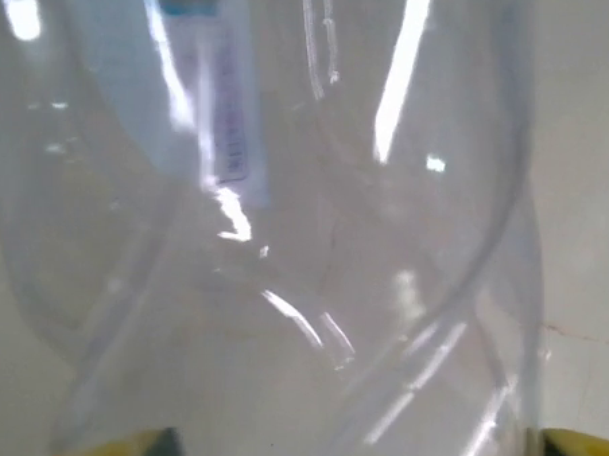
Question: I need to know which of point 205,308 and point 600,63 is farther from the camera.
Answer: Point 600,63

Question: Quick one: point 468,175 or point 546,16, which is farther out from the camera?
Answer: Point 546,16

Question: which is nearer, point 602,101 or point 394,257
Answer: Point 394,257

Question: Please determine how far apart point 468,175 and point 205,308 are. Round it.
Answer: About 6 inches

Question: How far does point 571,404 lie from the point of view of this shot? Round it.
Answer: About 9 inches

